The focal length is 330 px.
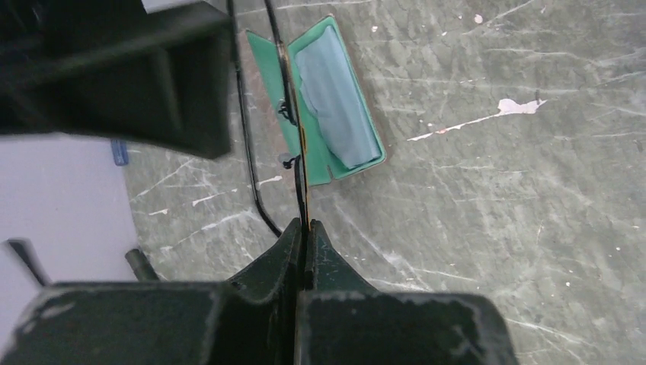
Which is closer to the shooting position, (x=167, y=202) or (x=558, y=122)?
(x=558, y=122)

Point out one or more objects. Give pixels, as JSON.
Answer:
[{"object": "sunglasses", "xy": [293, 114]}]

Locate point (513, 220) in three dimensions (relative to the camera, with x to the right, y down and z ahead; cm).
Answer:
(16.5, 3.1, 28.1)

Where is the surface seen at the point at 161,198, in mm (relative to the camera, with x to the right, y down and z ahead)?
(-255, 23, 518)

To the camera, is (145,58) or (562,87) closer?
(145,58)

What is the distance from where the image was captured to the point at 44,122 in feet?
0.31

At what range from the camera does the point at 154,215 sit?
530 millimetres

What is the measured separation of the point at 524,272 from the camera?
281 mm

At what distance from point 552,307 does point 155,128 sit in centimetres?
32.2

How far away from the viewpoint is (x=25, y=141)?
0.46m

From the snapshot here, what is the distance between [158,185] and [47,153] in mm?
156

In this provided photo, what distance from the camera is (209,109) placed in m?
0.14

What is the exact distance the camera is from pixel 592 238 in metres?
0.26

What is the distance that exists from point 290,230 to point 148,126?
6.9 cm

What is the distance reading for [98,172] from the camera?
53.2cm

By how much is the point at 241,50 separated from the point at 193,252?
0.32 m

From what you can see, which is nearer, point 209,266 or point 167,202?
point 209,266

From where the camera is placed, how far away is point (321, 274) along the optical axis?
0.271 ft
